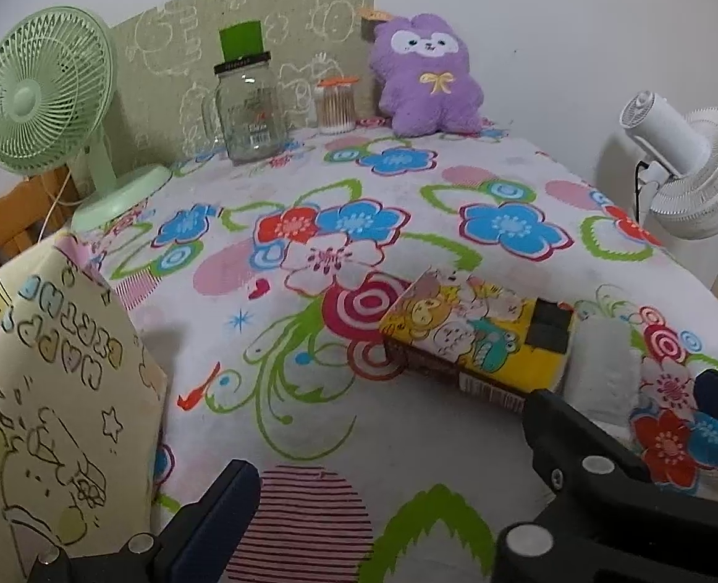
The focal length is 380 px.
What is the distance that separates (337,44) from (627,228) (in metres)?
0.489

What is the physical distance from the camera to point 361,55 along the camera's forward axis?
51.8cm

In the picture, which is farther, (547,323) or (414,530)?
(547,323)

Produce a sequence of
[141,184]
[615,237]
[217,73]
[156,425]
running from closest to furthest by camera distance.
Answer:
1. [156,425]
2. [615,237]
3. [217,73]
4. [141,184]

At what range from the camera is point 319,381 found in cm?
16.9

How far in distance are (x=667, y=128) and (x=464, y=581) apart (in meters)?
0.676

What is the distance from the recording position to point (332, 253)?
252mm

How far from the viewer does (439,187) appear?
319 millimetres

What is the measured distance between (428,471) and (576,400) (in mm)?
66

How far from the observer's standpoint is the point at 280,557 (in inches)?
4.24

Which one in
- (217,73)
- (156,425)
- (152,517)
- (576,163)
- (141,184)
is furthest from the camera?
(576,163)

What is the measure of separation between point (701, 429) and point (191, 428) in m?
0.240

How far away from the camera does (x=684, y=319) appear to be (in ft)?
0.545

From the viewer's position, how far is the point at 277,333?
19.9 centimetres

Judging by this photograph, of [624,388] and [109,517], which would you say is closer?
[109,517]

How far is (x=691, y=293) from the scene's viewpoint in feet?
0.602

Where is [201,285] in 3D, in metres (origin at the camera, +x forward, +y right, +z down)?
(0.251, -0.110, -0.008)

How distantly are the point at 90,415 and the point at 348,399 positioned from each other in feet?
0.353

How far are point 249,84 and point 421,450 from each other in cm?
45.0

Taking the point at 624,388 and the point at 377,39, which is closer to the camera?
the point at 624,388

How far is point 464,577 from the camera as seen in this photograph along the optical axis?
9.4 centimetres

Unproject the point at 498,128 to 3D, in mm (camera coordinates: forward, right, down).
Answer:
(483, 187, -240)

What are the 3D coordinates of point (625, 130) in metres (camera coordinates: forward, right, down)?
(0.494, 0.434, -0.304)
